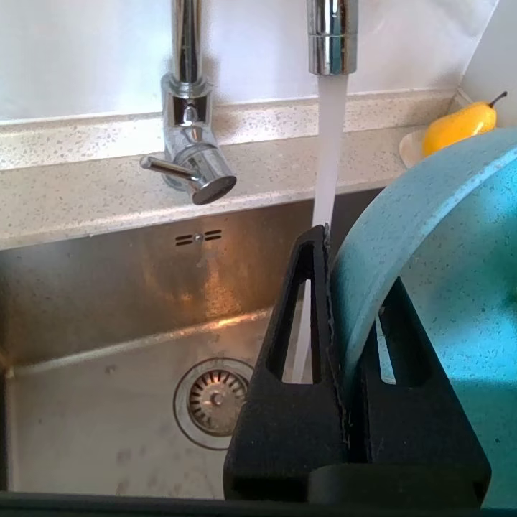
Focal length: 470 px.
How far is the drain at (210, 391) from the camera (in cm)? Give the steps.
Physical span ≈ 10.5 cm
Endpoints: (194, 442), (222, 358)
Span in the image = √((222 − 194)² + (442 − 358)²) = 89 px
Depth = focal length × physical span ÷ span in the image = 470 × 10.5 ÷ 89 = 55.4 cm
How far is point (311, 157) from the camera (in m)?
0.543
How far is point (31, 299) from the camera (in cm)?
47.3
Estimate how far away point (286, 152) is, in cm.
54.2
